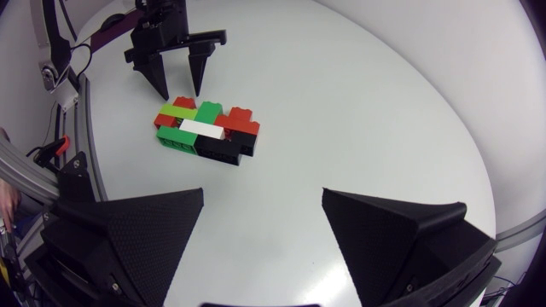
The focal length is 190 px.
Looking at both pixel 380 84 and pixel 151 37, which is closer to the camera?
pixel 151 37

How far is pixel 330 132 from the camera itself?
0.314 metres

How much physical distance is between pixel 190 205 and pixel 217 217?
155mm

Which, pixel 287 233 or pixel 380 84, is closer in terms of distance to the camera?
pixel 287 233

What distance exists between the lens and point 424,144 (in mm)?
326

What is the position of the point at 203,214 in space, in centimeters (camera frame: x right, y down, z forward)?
(-8.2, 9.3, 23.4)

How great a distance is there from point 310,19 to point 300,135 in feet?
1.521

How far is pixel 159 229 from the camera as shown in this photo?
64 mm

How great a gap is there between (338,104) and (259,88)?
152mm

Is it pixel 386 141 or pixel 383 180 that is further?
pixel 386 141

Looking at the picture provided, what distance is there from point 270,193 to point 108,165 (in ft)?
0.894

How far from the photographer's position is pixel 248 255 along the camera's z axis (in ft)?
0.703

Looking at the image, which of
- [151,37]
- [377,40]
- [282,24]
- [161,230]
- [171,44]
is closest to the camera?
[161,230]

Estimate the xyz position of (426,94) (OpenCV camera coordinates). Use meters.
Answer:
(0.489, -0.150, 0.423)

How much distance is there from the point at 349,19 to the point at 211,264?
2.777ft

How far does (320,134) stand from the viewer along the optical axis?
31.0 centimetres

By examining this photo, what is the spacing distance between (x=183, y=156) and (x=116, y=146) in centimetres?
13.8

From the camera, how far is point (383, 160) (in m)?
0.297

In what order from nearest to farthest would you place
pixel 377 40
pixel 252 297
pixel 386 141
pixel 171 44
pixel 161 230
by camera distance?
pixel 161 230
pixel 252 297
pixel 171 44
pixel 386 141
pixel 377 40

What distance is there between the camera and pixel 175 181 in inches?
9.90

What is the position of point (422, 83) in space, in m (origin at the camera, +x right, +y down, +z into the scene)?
(0.501, -0.190, 0.447)

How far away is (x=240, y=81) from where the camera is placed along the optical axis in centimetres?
35.3

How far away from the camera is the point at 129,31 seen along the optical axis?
458mm
